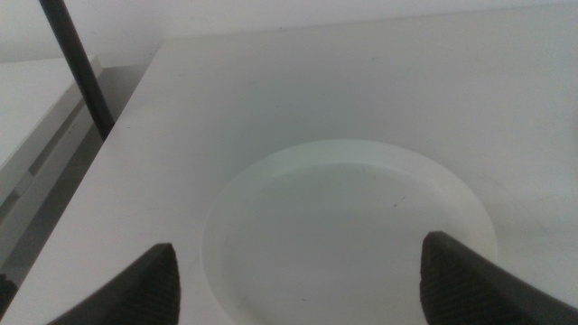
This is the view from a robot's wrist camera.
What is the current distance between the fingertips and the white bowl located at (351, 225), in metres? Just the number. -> 0.173
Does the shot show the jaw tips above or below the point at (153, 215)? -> below
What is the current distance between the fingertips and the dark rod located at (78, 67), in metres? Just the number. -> 0.360
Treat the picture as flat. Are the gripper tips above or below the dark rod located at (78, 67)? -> below
